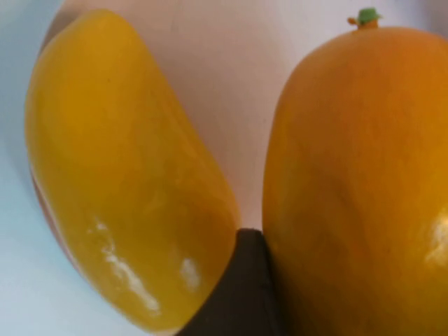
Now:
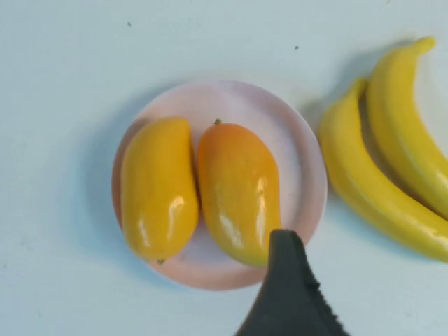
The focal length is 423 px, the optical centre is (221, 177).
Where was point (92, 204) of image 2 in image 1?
[27, 184]
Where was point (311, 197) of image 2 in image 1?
out of view
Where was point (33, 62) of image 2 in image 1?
out of view
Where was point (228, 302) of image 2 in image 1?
out of view
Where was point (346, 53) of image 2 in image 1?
out of view
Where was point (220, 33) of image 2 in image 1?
out of view
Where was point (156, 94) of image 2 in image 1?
out of view
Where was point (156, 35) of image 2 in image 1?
out of view
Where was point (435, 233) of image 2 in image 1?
out of view
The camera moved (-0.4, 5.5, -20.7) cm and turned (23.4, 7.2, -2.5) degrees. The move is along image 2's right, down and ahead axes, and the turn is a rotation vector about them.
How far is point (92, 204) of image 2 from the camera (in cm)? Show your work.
Same point in image 1: (27, 184)
Lens distortion: small
With the camera's turn undone = (27, 184) rotated by (-23.4, -7.2, 2.5) degrees = (-70, 364)
Parallax in x = -70 - 92 = -162 px
Pixels from centre = -70 - 221 = -291 px
Depth = (focal length * move right - pixels from centre * move ahead) / parallax = (423 * (-0.4) - (-291) * (-20.7)) / (-162) = (-169.2 - 6023.7) / (-162) = -6192.9 / (-162) = 38.2 cm
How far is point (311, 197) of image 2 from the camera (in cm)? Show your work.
Same point in image 1: out of view, so can't triangulate
Depth by eye ≈ 37.2 cm
